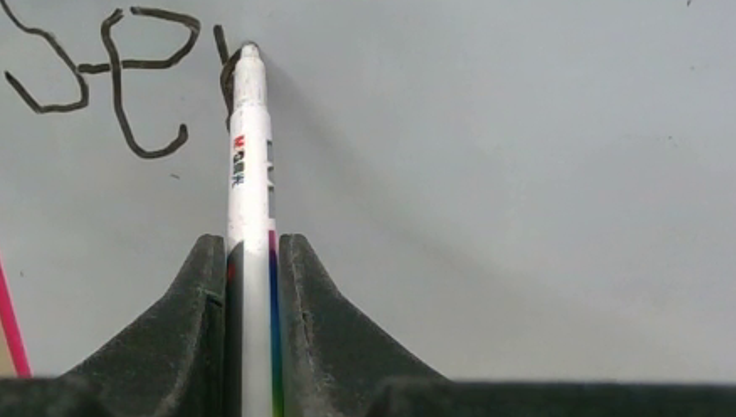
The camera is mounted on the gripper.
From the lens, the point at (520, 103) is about 0.220m away.
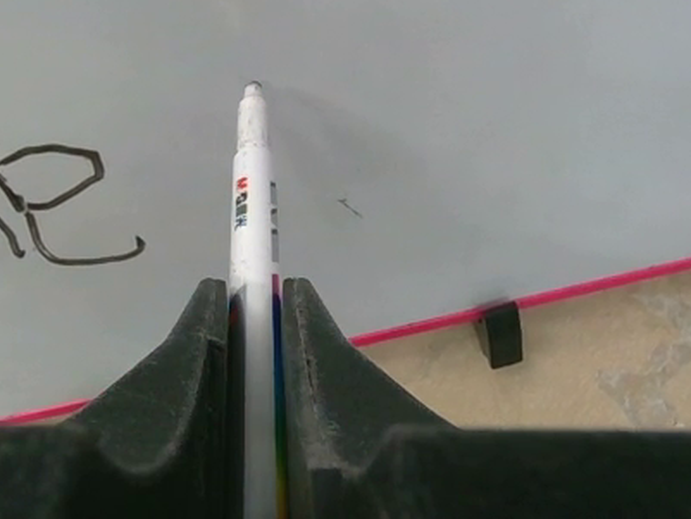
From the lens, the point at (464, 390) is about 0.315m away.
